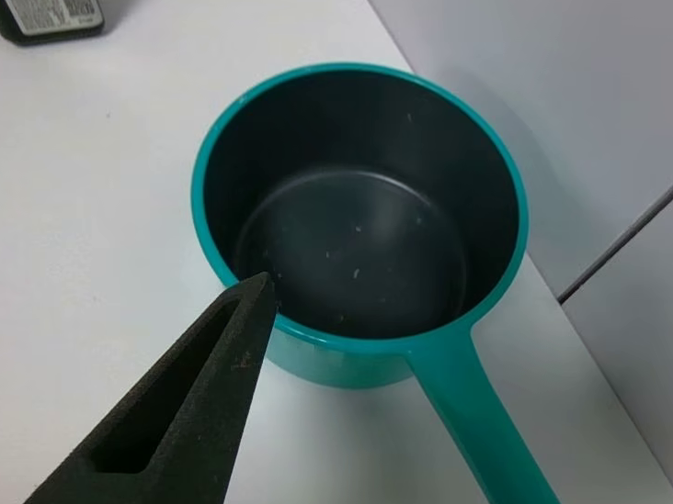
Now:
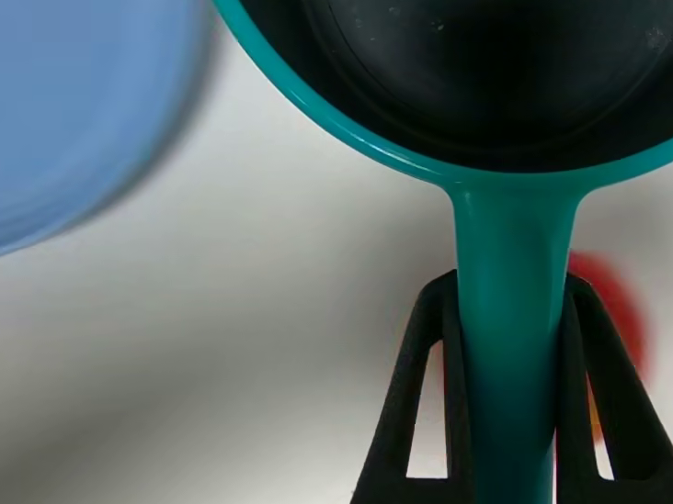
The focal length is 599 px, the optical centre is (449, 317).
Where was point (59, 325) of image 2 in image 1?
out of view
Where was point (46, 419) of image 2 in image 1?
out of view
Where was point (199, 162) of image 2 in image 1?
out of view
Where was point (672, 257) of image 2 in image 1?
out of view
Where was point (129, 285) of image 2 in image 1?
out of view
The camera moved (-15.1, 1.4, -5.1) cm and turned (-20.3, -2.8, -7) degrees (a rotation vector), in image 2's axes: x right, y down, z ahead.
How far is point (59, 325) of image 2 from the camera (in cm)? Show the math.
Match in image 1: out of view, so can't triangulate
Depth ≈ 22.8 cm
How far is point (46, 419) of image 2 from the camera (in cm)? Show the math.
Match in image 1: out of view, so can't triangulate
Depth ≈ 22.6 cm
